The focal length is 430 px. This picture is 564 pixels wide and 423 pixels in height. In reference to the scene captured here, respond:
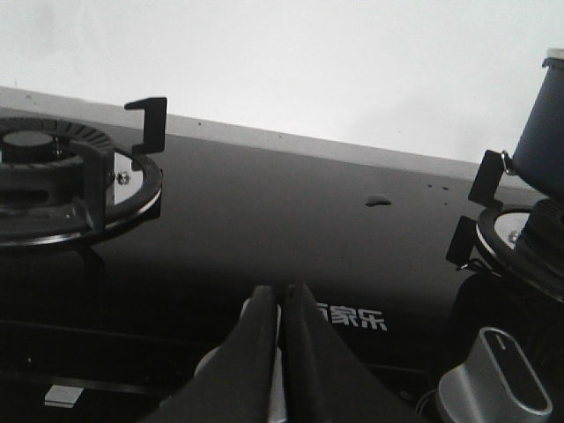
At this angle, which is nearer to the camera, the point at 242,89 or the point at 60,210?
the point at 60,210

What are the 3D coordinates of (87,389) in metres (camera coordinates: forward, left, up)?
(0.174, 0.077, -0.078)

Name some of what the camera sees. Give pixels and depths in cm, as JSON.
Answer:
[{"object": "silver knob", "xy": [498, 380], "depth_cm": 16.9}]

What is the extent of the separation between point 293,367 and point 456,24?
0.543m

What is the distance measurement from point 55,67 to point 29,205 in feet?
1.074

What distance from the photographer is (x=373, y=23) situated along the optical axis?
0.519m

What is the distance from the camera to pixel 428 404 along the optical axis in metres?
0.193

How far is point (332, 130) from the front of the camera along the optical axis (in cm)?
57.3

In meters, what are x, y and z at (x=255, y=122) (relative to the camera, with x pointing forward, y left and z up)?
(0.566, 0.036, 0.094)

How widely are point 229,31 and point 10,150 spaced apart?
0.304m

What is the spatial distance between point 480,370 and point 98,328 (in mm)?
171

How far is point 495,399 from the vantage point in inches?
6.68

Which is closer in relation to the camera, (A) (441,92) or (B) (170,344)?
(B) (170,344)

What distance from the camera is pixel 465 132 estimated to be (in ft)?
1.893

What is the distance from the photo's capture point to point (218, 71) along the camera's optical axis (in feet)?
1.765

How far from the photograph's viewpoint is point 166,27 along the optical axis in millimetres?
516

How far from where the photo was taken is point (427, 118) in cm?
56.9

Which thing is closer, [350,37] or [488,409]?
[488,409]
